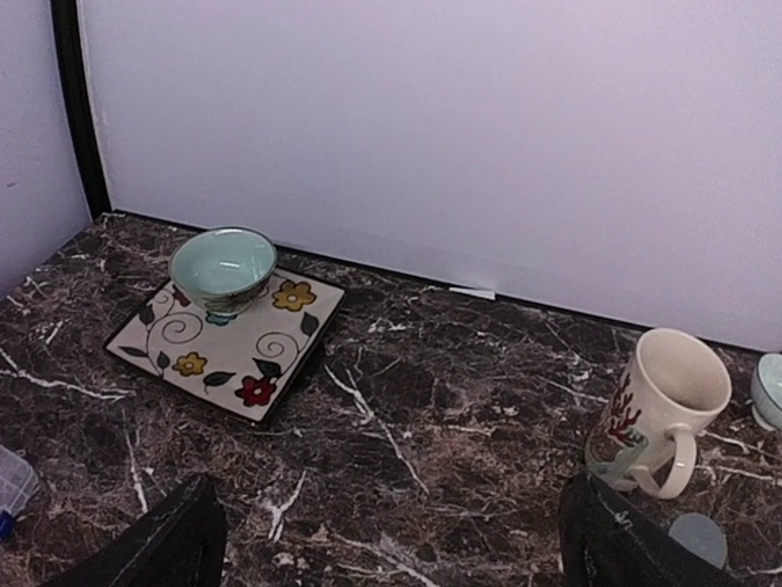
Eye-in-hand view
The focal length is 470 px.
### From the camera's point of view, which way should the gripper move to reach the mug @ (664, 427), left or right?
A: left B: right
B: right

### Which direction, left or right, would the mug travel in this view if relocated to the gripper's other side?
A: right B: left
B: left

